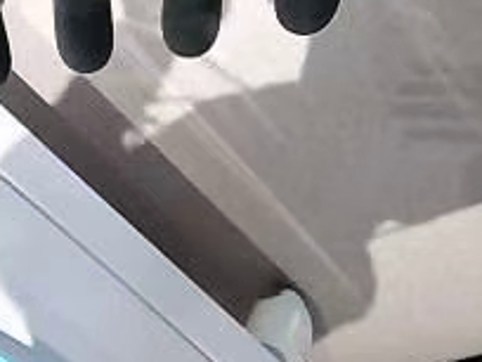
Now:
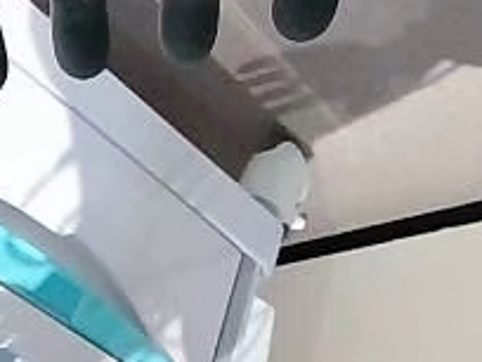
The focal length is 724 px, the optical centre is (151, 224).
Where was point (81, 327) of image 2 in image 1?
out of view
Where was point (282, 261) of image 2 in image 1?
out of view
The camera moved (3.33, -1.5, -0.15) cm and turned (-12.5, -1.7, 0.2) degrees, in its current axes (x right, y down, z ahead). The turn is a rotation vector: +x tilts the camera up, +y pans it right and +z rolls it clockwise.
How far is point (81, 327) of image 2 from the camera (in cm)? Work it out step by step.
Same point in image 1: out of view, so can't triangulate
Estimated depth ≈ 64.5 cm
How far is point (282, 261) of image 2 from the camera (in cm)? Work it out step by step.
Same point in image 1: out of view, so can't triangulate
Estimated depth ≈ 114.0 cm
